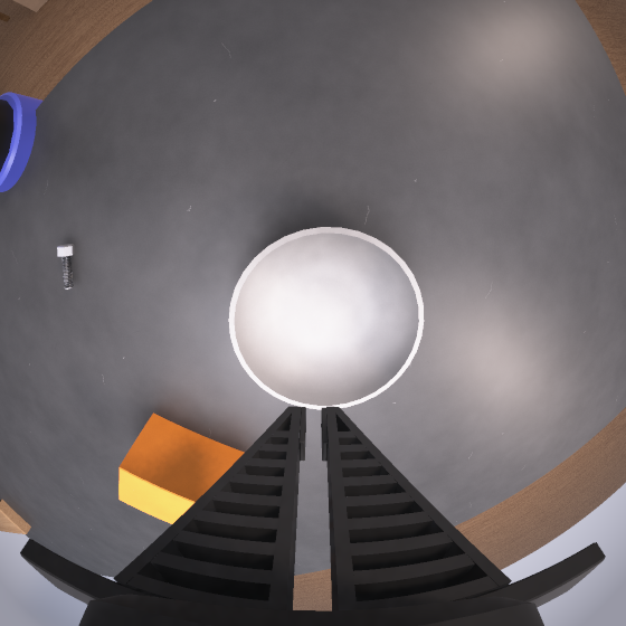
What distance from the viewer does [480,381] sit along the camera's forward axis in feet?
0.701

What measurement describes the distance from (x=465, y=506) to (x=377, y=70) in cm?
43.1

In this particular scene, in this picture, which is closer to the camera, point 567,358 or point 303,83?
point 303,83

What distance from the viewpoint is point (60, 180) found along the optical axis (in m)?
0.154

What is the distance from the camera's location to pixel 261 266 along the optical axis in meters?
0.158

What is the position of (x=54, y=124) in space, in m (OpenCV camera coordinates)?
(-0.199, -0.145, 0.137)

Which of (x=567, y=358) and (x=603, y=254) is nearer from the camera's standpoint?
(x=603, y=254)

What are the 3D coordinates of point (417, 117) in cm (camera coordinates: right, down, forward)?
(6.4, -12.0, 15.0)

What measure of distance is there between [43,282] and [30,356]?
0.295 ft

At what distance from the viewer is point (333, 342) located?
19.5 centimetres

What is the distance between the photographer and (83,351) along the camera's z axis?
20.0 centimetres

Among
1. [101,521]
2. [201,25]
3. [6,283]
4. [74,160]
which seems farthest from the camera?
[101,521]

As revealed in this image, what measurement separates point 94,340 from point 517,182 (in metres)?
0.338

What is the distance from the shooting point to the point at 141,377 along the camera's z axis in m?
0.208

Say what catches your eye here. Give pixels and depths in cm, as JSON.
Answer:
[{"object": "block", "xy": [171, 468], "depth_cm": 18.1}, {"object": "bowl", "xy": [325, 318], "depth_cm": 18.9}, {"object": "bolt", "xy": [67, 263], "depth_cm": 16.7}]

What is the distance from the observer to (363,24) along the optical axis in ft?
0.416

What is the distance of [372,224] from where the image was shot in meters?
0.173

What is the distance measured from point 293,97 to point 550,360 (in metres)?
0.290
